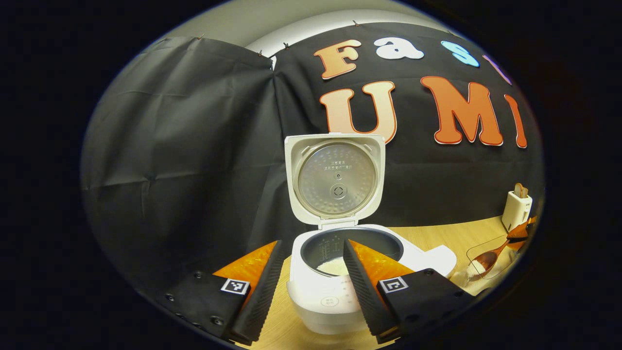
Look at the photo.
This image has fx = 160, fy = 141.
Query: please estimate depth for the spot at (189,177)
No need to be exact. Spell it out.
Result: four hundred forty millimetres
Query: Looking at this photo, what's the depth of the spot at (334,152)? No need to be exact. Spell it out.
Result: three hundred thirty-eight millimetres
Query: what's the gap in depth from the spot at (343,161) to the spot at (211,253)
No need to be exact. Spell it out.
Result: one hundred twenty-eight millimetres
Query: Depth check: is the spot at (406,78) in front of the spot at (371,274) from the camera's point of view? (yes/no)
Result: no
